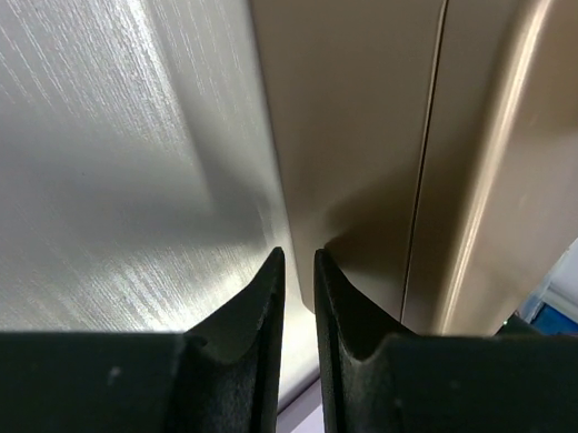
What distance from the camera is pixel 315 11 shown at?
93 millimetres

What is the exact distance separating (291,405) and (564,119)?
211mm

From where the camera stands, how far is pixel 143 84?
3.72 inches

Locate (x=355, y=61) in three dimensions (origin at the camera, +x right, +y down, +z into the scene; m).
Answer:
(0.014, -0.034, 0.094)

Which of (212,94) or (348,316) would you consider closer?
(348,316)

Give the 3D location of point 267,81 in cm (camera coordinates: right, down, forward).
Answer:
(-0.6, -3.6, 11.7)

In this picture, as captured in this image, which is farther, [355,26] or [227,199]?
[227,199]

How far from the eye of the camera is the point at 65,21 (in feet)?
0.257

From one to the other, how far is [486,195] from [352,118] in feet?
0.115

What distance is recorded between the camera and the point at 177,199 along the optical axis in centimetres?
11.8

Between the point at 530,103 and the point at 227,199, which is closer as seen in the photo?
the point at 530,103

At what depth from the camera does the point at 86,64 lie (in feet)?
0.278

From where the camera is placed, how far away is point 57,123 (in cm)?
8.7

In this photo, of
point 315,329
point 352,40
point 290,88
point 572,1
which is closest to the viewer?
point 572,1

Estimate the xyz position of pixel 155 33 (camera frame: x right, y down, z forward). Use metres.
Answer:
(-0.028, -0.038, 0.090)

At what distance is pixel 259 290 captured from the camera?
10.4cm

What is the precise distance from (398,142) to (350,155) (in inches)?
0.66

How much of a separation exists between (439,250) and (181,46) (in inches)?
3.02

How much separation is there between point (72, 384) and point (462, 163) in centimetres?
7.8

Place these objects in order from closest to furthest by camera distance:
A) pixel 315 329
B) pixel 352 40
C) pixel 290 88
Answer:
pixel 352 40, pixel 290 88, pixel 315 329

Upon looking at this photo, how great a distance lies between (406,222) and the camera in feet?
0.359

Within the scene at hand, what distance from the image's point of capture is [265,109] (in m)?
0.123
